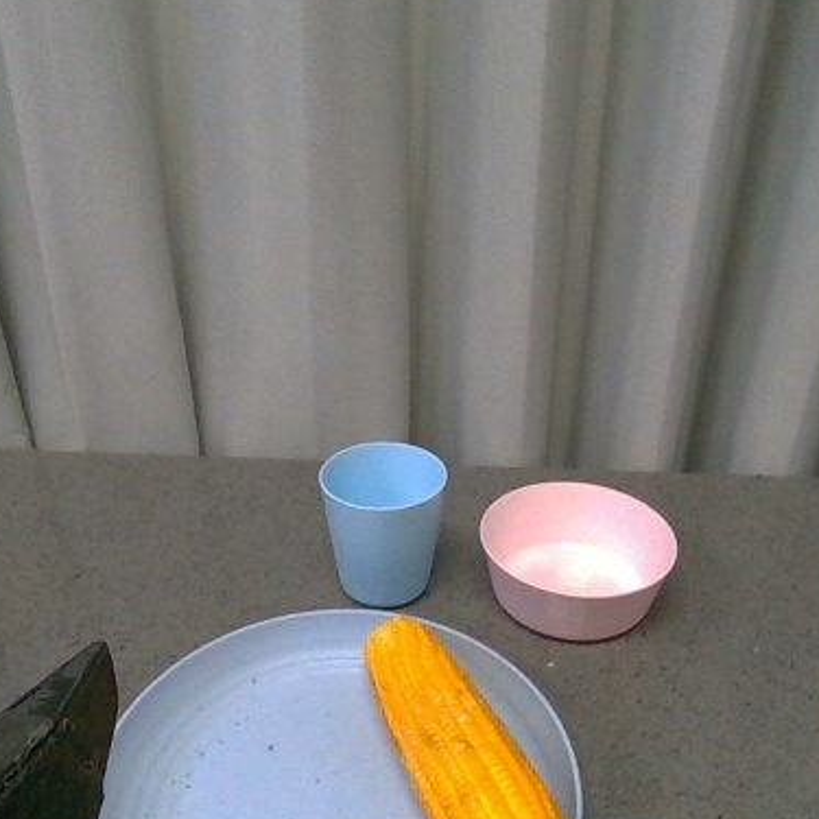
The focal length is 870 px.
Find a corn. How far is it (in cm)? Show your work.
Location: (464, 754)
Edge pixels: (411, 782), (506, 729)
Span in the image = sqrt((506 - 411)^2 + (782 - 729)^2) = 109 px
True span: about 4.9 cm
Distance = focal length * true span / span in the image = 870 * 4.9 / 109 = 39.1 cm
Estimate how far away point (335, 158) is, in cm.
57.7
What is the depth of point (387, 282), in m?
0.634
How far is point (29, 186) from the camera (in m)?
0.591
